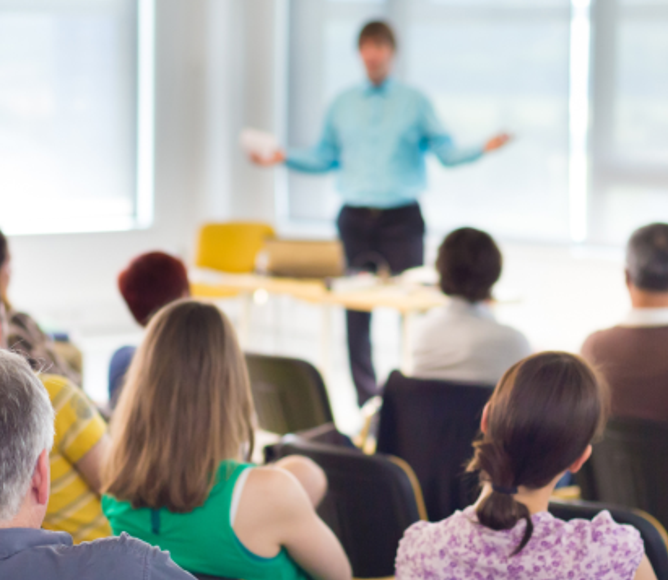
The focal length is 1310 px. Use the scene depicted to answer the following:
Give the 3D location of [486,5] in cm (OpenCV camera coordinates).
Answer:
(89, -165, 759)

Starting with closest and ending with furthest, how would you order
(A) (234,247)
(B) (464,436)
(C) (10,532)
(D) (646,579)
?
(C) (10,532)
(D) (646,579)
(B) (464,436)
(A) (234,247)

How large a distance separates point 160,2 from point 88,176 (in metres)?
1.25

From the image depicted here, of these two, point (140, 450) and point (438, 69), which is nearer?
point (140, 450)

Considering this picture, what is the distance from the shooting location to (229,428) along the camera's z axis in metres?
2.28

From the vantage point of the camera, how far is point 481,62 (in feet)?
25.2

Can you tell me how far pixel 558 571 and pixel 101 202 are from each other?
7.01m

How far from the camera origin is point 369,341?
6.32m

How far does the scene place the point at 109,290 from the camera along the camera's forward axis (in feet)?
28.0

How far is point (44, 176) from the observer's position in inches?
330

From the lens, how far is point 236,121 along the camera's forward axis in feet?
28.4

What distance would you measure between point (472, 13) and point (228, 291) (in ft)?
7.78

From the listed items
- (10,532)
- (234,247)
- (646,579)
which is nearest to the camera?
(10,532)

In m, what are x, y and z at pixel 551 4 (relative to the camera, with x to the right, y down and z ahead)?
(1.22, -1.60, 7.31)

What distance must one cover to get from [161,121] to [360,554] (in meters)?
6.14

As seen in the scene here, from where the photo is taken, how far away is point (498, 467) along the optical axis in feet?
6.44

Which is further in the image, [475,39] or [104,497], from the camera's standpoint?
[475,39]

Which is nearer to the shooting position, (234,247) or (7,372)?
(7,372)

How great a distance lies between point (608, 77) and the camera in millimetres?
7135

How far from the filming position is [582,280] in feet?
23.5

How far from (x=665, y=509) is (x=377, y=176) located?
3423mm

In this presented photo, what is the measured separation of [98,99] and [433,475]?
5900mm

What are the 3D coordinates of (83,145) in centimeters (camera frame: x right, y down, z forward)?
(-164, -95, 851)
